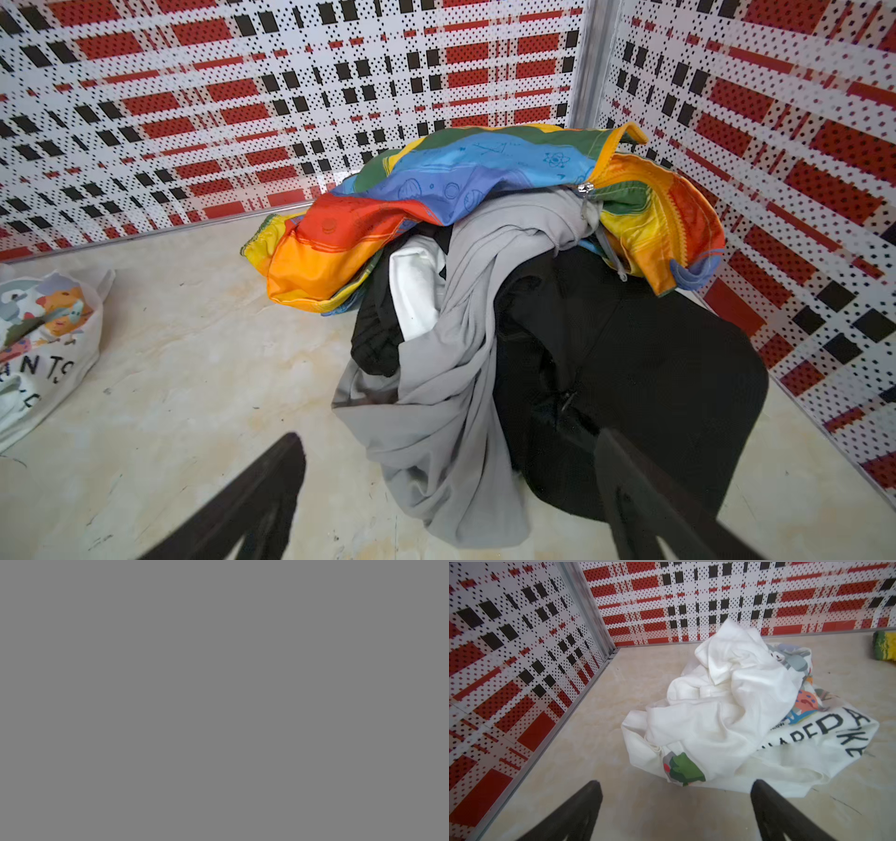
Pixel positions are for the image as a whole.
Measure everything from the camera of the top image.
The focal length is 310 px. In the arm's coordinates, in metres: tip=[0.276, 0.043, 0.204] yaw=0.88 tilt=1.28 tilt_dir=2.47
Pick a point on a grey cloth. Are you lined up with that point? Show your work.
Grey cloth: pixel (459, 386)
Spot straight below the gripper: (475, 553)
Error right in the picture: about -0.002 m
Error up in the picture: about 0.073 m
Picture right, in the arm's axes = (cos(yaw), sin(yaw)) = (cos(0.88), sin(0.88)) = (0.637, 0.771)
Picture up, in the arm's axes = (-sin(yaw), cos(yaw)) = (-0.771, 0.637)
Move = error right * picture right + error up * picture up = -0.002 * (0.637, 0.771) + 0.073 * (-0.771, 0.637) = (-0.058, 0.045) m
Goal = tip + move = (0.276, 0.043) + (-0.058, 0.045) = (0.218, 0.088) m
Length of the move = sqrt((-0.058)^2 + 0.045^2) = 0.073 m
Lined up (within 0.02 m)? 0.073 >= 0.02, so no
